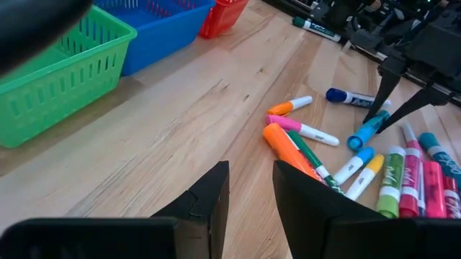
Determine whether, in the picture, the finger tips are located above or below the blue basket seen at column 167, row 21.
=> below
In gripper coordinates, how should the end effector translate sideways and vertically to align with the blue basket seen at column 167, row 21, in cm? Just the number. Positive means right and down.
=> -7.0, -7.8
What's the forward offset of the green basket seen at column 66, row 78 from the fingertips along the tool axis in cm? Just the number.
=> 4.7
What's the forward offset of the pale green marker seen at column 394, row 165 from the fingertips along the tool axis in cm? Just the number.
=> 12.7
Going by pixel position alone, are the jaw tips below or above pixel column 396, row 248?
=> above
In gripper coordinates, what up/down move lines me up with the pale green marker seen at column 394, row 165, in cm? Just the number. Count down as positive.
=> 6.5
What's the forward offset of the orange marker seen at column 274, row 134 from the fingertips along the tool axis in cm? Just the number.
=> 11.1
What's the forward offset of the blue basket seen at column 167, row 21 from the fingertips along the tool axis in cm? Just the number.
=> 13.9
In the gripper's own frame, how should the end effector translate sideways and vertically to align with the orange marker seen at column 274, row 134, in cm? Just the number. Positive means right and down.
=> 3.0, 2.3
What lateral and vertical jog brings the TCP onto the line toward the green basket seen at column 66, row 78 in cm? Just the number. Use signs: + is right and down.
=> -11.2, -3.8
